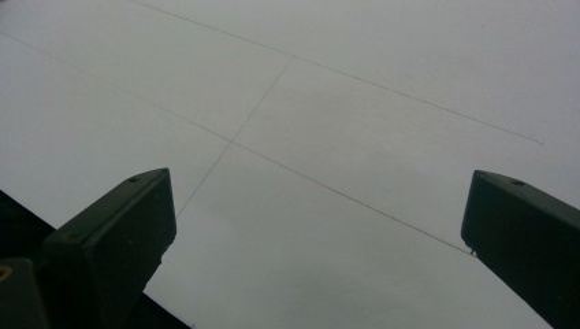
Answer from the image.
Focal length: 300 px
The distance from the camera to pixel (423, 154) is 0.200m.
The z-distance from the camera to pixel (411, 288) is 0.165m.
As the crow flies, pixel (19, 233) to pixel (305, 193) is 0.193m.
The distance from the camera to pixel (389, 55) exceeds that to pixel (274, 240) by 0.058m.
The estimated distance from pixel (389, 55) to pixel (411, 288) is 0.175m.
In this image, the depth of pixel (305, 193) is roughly 0.194m.
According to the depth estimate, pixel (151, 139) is 0.223m from the camera.
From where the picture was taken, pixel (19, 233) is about 0.198m away.
